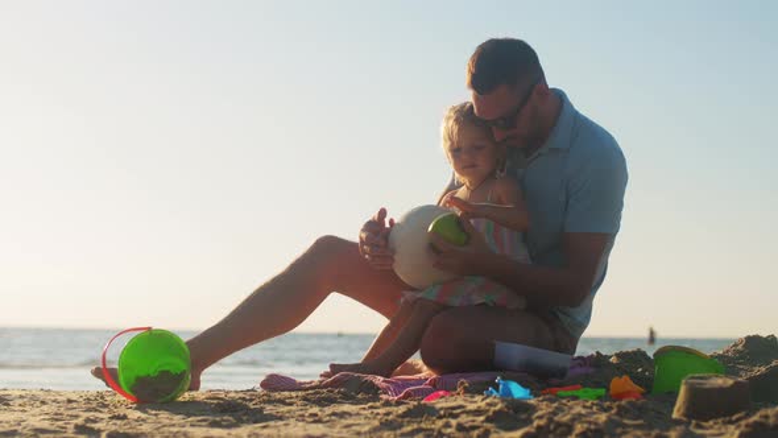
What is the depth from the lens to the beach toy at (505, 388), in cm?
420.7
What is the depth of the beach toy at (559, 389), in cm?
446.9
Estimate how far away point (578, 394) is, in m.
4.281
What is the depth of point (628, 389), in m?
4.410
